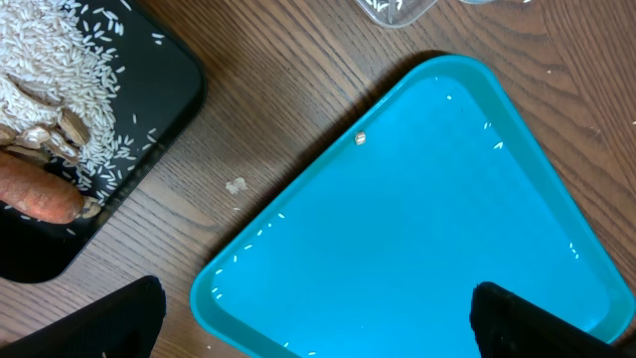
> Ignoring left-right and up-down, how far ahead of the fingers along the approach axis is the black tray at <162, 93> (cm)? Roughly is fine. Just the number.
14
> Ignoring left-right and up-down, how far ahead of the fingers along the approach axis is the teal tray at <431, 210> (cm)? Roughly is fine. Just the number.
17
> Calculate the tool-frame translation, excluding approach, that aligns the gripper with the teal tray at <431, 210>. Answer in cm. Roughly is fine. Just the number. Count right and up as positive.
(10, -7)
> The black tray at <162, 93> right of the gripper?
no
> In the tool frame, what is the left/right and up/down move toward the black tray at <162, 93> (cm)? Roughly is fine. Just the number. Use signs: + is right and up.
(-10, 3)
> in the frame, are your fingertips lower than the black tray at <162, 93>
yes
